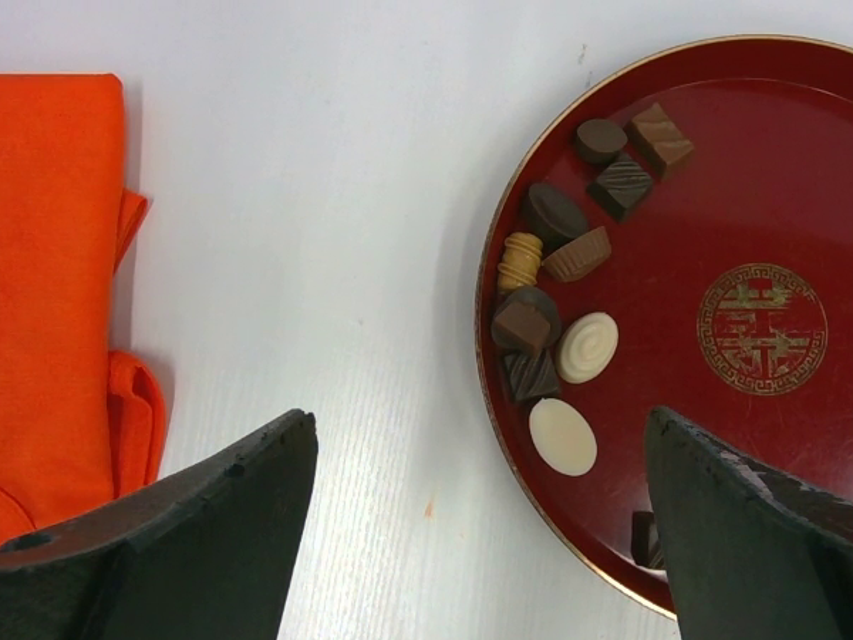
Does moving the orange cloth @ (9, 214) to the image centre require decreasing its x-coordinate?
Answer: No.
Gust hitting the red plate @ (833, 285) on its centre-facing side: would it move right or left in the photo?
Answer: Right.
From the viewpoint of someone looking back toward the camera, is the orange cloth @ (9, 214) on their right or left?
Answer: Right.
